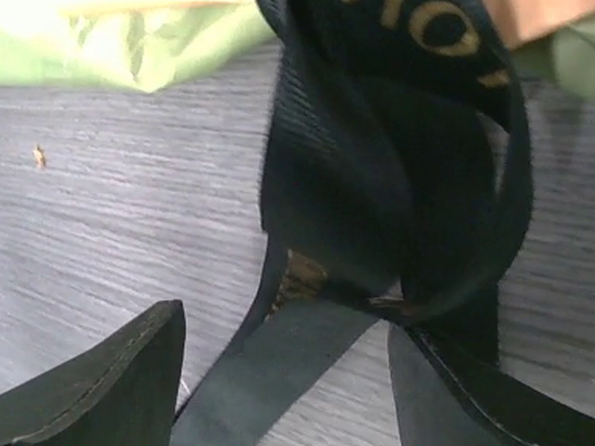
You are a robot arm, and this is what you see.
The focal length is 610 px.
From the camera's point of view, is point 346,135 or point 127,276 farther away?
Point 127,276
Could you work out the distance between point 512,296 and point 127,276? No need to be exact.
14 cm
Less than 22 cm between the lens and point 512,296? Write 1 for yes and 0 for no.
1
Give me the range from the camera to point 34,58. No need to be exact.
15 cm
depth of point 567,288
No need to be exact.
12 cm
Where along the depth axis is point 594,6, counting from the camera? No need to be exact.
7 cm
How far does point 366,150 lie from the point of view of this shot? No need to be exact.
10 cm
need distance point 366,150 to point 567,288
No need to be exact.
6 cm
